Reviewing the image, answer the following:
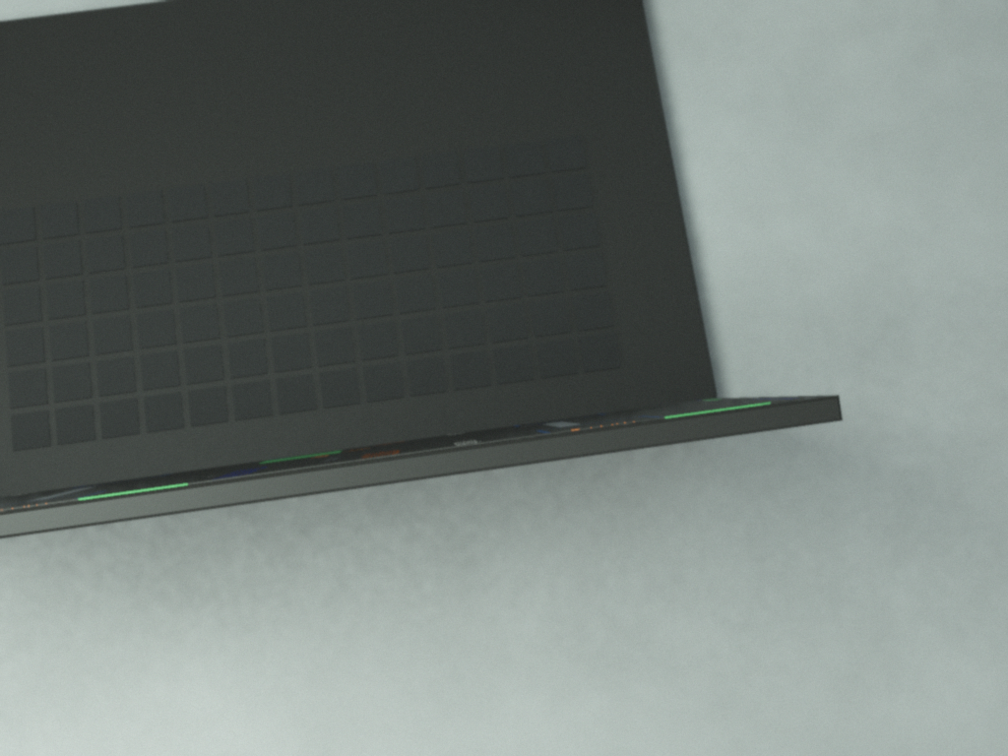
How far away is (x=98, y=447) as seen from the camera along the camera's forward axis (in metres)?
0.709

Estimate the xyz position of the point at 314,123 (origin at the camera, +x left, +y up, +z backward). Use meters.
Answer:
(0.086, 0.115, -0.753)

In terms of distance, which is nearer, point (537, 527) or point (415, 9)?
point (537, 527)

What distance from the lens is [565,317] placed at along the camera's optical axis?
0.727 meters

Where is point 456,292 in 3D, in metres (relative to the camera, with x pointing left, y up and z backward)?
(0.021, 0.037, -0.729)

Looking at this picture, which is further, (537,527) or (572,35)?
(572,35)

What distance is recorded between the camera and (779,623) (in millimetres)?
702

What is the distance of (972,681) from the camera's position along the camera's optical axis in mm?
696

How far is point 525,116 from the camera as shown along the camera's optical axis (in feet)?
2.476

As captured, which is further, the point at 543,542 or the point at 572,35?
the point at 572,35

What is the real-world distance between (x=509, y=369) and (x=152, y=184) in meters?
0.182

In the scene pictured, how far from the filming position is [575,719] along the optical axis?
2.265 ft

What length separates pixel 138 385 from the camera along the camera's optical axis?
71.7cm

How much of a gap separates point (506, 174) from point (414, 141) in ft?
0.146

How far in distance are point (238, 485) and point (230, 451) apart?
213mm

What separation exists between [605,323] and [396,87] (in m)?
0.148

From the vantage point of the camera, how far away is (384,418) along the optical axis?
0.714 m

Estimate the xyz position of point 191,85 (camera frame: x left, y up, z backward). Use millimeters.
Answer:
(143, 134, -758)

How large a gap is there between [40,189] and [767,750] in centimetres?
40.0

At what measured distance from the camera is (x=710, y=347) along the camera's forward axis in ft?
2.418

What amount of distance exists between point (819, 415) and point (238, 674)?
0.301 meters
